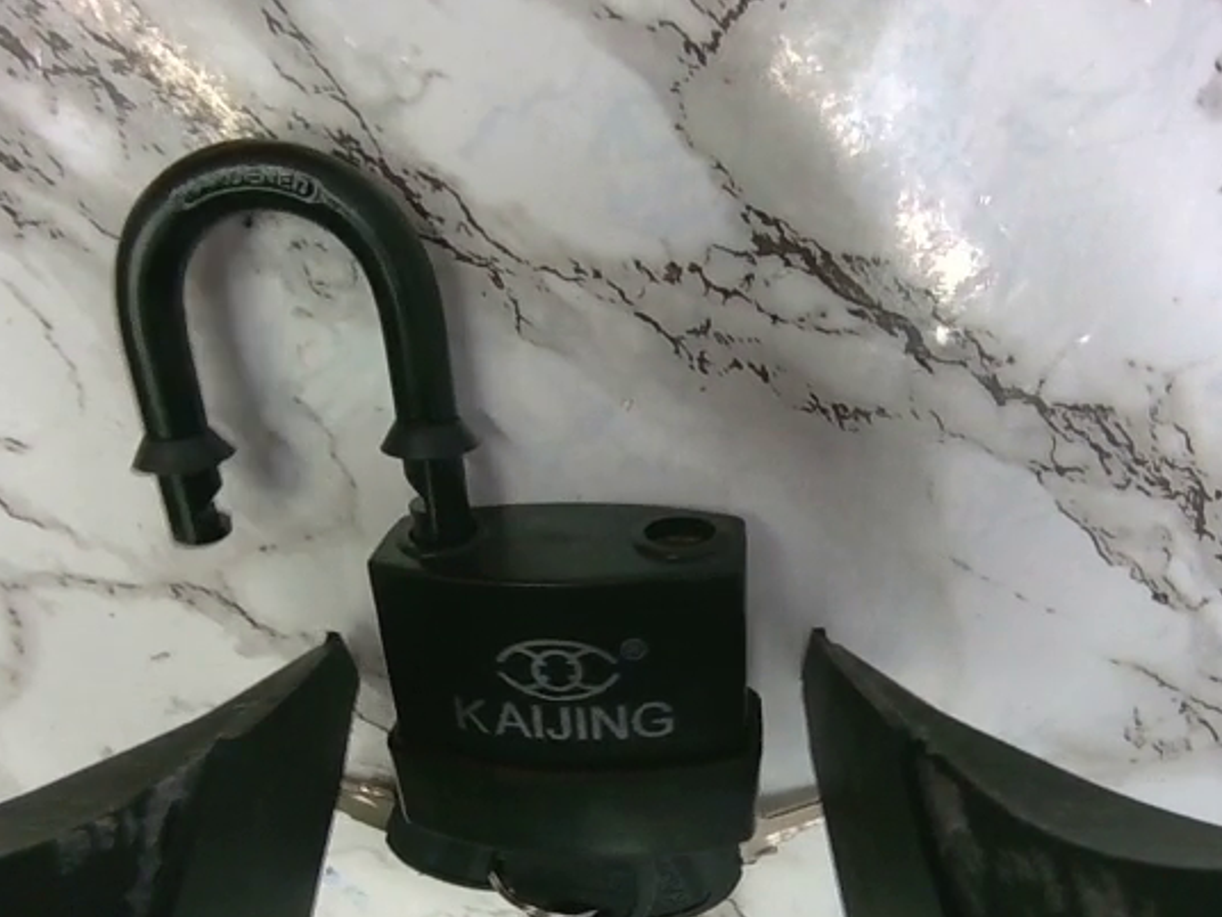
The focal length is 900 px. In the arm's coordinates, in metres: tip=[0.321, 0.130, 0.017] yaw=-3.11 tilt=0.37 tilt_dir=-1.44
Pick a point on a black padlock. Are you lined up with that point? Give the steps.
Black padlock: pixel (577, 744)
Where the gripper would land: (576, 663)
Gap right in the picture: about 0.002 m
Gap up in the picture: about 0.003 m
Picture right, in the arm's axes = (cos(yaw), sin(yaw)) = (cos(-3.11), sin(-3.11)) = (-1.000, -0.032)
Picture up, in the arm's axes = (-sin(yaw), cos(yaw)) = (0.032, -1.000)
Move = gap right * picture right + gap up * picture up = 0.002 * (-1.000, -0.032) + 0.003 * (0.032, -1.000) = (-0.002, -0.003) m
Goal = tip + move = (0.321, 0.130) + (-0.002, -0.003) = (0.319, 0.127) m
Length of the move = sqrt((-0.002)^2 + (-0.003)^2) = 0.004 m
Lined up (within 0.02 m)? 0.004 < 0.02, so yes
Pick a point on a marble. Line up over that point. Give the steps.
Marble: pixel (938, 283)
Where the gripper would land: (576, 663)
Gap right in the picture: about 0.051 m
Gap up in the picture: about 0.061 m
Picture right, in the arm's axes = (cos(yaw), sin(yaw)) = (cos(-3.11), sin(-3.11)) = (-1.000, -0.032)
Picture up, in the arm's axes = (-sin(yaw), cos(yaw)) = (0.032, -1.000)
Move = gap right * picture right + gap up * picture up = 0.051 * (-1.000, -0.032) + 0.061 * (0.032, -1.000) = (-0.049, -0.063) m
Goal = tip + move = (0.321, 0.130) + (-0.049, -0.063) = (0.272, 0.067) m
Length of the move = sqrt((-0.049)^2 + (-0.063)^2) = 0.080 m
Lined up to begin with (within 0.02 m)? 0.080 >= 0.02, so no
